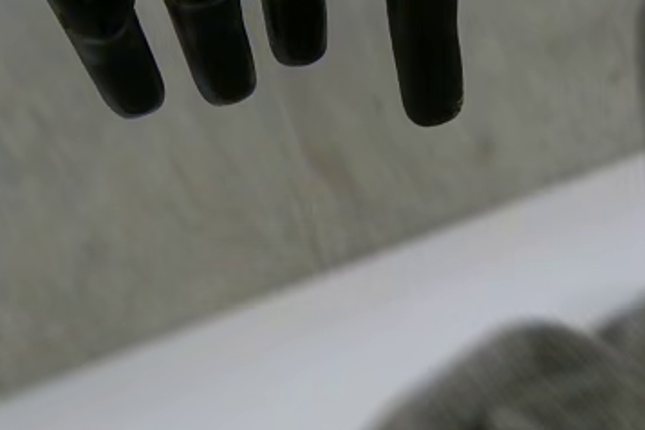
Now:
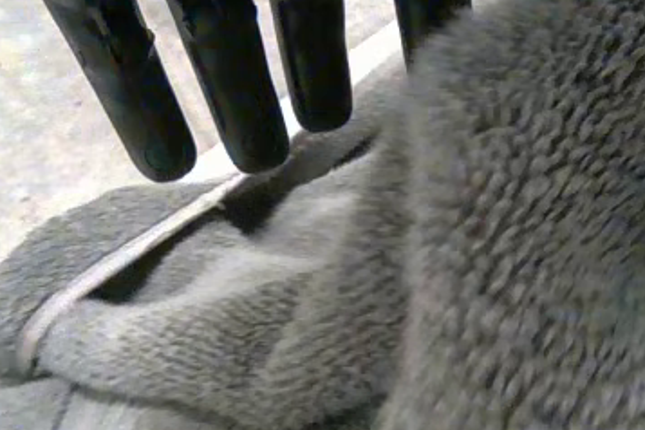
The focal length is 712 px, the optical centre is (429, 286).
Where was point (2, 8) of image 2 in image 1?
[202, 135]
